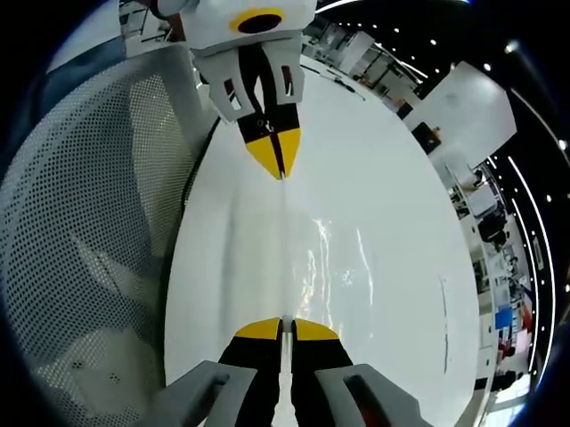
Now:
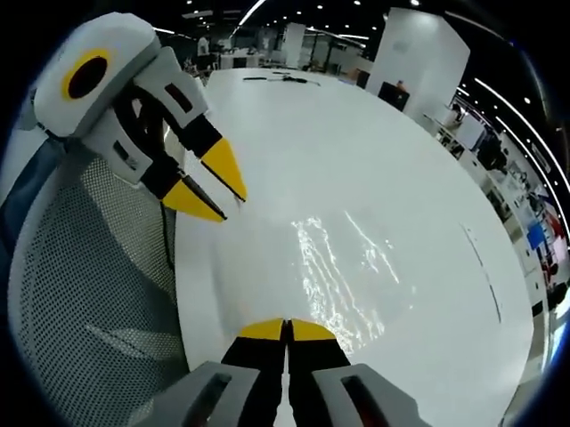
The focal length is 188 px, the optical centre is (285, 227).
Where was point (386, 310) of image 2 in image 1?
[355, 326]
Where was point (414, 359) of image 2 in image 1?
hidden
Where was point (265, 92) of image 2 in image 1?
[316, 85]
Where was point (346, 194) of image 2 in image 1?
[355, 212]
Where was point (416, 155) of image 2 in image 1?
[425, 202]
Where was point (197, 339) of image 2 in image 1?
[183, 296]
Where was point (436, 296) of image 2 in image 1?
[398, 331]
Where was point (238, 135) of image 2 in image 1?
hidden
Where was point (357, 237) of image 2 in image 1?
[352, 254]
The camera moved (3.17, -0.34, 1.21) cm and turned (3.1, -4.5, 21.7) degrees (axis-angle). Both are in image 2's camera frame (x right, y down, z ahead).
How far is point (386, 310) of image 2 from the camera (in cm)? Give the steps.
Match in image 1: (355, 326)
Lens distortion: too large to triangulate
Estimated depth ≈ 18.3 cm
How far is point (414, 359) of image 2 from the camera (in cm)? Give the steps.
Match in image 1: hidden, so can't triangulate
Estimated depth ≈ 14.5 cm
